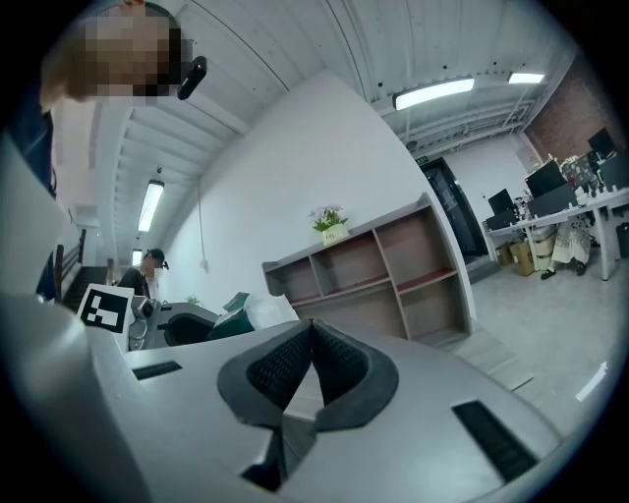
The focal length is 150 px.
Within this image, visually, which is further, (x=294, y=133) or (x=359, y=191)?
(x=294, y=133)

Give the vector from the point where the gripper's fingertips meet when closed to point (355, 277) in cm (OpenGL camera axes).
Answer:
(20.5, -9.3, -61.7)

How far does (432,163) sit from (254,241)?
335.0 cm

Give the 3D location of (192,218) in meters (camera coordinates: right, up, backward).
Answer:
(-1.648, 0.399, -1.625)

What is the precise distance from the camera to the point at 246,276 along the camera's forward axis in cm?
106.7

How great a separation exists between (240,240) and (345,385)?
1228mm

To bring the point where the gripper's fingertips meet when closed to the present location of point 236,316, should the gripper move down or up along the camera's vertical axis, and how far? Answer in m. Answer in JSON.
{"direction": "down", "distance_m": 0.029}

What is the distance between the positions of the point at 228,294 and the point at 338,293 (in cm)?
104.8

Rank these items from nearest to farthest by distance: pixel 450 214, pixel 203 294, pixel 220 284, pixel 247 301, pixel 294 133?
pixel 247 301
pixel 294 133
pixel 220 284
pixel 203 294
pixel 450 214

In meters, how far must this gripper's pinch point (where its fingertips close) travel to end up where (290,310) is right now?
0.115

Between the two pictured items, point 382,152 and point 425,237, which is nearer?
point 425,237

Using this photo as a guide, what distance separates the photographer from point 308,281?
82.9cm

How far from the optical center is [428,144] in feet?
6.760

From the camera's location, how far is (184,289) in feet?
5.526

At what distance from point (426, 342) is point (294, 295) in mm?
726

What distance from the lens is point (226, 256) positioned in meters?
1.194

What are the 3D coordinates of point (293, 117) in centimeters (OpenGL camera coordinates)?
(-18.2, 105.9, -96.2)

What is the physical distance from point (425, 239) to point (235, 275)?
131.0cm

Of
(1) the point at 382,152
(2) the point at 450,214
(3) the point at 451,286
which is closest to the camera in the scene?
(3) the point at 451,286

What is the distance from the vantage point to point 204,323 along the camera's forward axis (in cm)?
16.4

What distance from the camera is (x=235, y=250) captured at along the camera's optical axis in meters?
1.141

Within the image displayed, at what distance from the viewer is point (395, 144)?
2.114 ft

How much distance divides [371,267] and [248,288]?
35.13 inches

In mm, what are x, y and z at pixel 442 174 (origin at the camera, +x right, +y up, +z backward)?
(2481, 1452, -2200)

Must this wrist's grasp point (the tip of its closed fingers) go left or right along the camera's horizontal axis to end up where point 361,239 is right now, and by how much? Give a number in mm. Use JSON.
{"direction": "right", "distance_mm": 228}

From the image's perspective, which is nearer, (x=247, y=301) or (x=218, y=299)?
(x=247, y=301)

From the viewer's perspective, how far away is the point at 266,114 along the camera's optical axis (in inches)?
43.90
